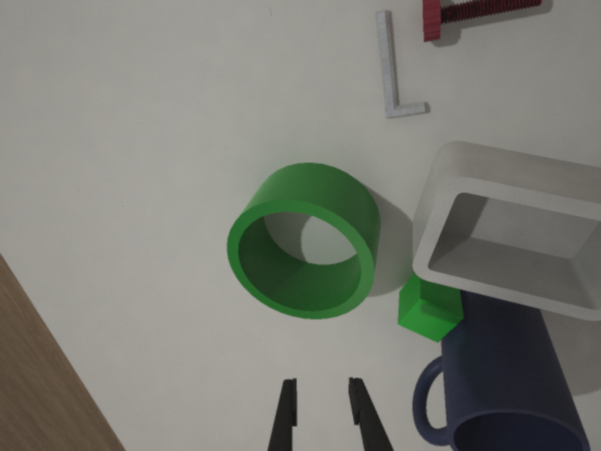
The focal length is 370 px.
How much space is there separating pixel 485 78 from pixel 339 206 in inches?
3.80

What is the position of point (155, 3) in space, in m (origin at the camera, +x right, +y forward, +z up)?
(-0.080, 0.205, 0.123)

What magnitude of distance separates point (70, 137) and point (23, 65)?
2.04 inches

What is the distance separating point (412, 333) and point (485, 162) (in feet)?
0.532

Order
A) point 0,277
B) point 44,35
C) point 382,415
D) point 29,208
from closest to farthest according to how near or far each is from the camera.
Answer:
point 44,35
point 29,208
point 382,415
point 0,277

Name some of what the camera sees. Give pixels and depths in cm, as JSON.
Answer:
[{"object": "hex key", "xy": [389, 71], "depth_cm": 19.0}, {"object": "tray", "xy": [510, 232], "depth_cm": 22.4}, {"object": "bolt", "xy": [465, 11], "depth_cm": 16.1}, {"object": "mug", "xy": [500, 378], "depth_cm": 19.4}, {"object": "block", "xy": [429, 308], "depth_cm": 23.2}]

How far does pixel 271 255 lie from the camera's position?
26.9 centimetres

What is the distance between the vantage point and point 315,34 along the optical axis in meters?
0.193

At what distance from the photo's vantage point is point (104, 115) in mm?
254

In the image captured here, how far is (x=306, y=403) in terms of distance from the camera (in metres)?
0.393

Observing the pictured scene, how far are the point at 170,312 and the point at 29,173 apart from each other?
170mm

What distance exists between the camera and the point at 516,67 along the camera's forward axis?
0.589 ft

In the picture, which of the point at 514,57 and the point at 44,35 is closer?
the point at 514,57

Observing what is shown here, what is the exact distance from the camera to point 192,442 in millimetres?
523

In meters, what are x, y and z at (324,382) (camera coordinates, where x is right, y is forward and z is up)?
(0.024, 0.364, -0.155)

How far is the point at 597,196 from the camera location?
0.166 m

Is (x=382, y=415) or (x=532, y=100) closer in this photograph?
(x=532, y=100)

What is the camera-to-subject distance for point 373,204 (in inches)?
9.21
